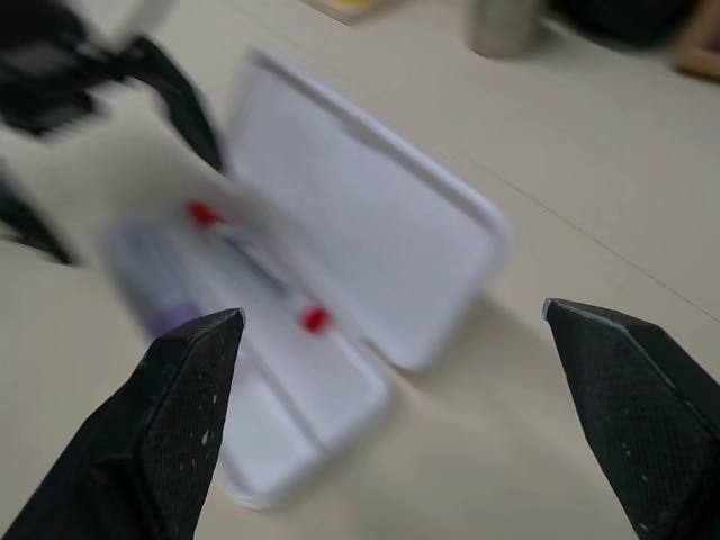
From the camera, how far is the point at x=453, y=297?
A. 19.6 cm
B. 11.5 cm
A
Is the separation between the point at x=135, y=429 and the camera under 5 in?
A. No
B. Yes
B
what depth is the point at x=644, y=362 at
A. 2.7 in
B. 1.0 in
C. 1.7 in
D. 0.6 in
A
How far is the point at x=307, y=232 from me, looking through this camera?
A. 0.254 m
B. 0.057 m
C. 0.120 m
A
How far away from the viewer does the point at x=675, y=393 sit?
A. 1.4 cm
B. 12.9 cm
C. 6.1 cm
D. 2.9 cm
C
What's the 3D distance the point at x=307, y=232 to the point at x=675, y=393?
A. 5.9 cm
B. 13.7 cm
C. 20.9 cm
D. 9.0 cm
C
